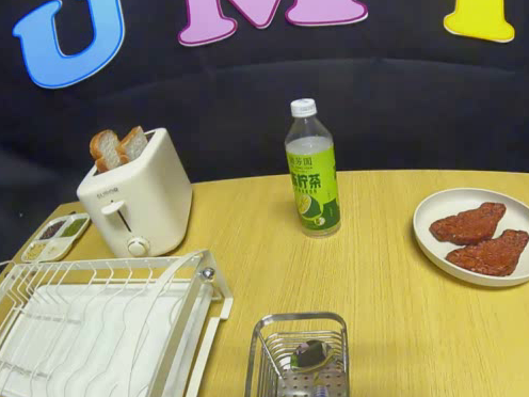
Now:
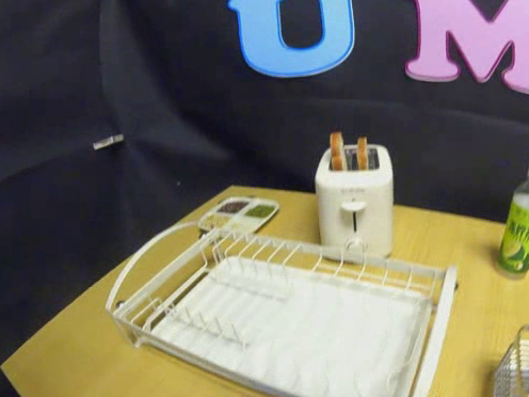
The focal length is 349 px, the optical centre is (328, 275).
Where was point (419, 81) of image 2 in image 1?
[196, 47]
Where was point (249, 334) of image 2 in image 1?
[52, 366]
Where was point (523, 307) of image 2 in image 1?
[334, 269]
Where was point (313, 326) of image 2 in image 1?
[99, 344]
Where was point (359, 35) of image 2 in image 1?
[130, 22]
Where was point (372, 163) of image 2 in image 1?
[135, 155]
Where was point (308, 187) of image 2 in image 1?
hidden
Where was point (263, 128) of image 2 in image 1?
[67, 140]
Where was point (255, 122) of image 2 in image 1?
[58, 136]
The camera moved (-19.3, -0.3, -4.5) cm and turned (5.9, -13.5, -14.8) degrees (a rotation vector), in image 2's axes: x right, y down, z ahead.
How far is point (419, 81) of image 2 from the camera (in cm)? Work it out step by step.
Match in image 1: (196, 47)
Lens distortion: too large to triangulate
Estimated depth ≈ 61.1 cm
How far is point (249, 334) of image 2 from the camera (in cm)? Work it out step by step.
Match in image 1: (52, 366)
Lens distortion: too large to triangulate
Estimated depth ≈ 44.7 cm
